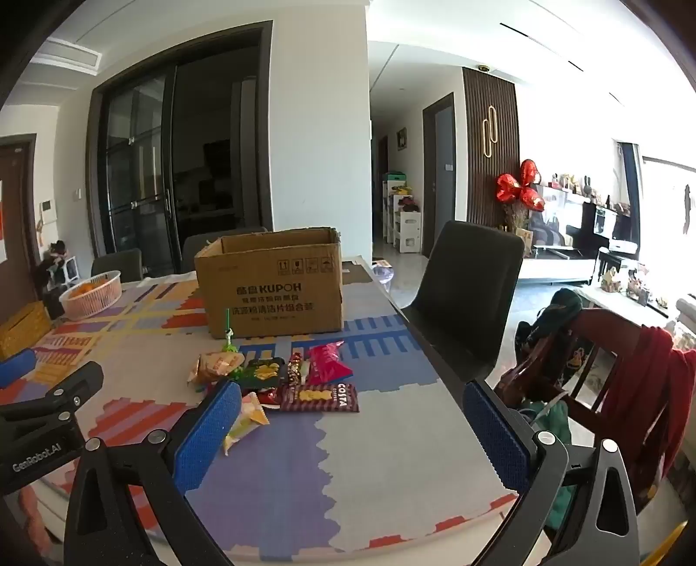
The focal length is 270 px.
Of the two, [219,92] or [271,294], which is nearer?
[271,294]

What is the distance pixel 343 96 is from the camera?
1244 millimetres

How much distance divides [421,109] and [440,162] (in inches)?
32.46

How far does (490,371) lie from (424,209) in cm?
326.8

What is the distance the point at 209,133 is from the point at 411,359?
228.7cm

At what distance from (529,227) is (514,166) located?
688 millimetres

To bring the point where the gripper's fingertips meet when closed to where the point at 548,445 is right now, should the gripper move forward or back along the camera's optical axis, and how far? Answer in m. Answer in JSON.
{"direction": "back", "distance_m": 0.074}

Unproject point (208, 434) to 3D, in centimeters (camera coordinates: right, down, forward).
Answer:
(-5.0, 4.7, 7.5)

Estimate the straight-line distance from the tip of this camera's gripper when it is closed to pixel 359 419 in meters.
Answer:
0.173

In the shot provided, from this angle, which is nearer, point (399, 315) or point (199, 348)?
point (199, 348)

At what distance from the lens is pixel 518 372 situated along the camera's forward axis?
370mm

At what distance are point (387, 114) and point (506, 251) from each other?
13.963ft

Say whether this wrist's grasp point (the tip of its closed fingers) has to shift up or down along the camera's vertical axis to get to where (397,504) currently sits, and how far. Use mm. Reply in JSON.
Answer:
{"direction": "down", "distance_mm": 137}

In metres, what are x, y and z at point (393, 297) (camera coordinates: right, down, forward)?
(0.379, -0.021, 2.411)

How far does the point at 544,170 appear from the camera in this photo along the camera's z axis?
217.0 cm

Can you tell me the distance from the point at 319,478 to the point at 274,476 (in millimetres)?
43

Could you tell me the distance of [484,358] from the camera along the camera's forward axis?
0.695 meters

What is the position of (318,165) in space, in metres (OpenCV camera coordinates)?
(-0.193, -0.778, 1.405)

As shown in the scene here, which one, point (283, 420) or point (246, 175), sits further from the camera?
point (246, 175)

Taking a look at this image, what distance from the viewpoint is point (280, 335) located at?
0.437 metres

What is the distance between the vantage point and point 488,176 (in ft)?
7.290

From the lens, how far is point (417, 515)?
0.540ft

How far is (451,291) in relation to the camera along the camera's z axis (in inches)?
32.54

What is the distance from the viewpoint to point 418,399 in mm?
297

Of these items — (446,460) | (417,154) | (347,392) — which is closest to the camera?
(446,460)

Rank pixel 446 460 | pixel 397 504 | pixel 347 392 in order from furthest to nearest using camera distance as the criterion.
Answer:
pixel 347 392 → pixel 446 460 → pixel 397 504

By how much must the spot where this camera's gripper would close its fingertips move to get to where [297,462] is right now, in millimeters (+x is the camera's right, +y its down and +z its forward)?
(-54, 120, 92)
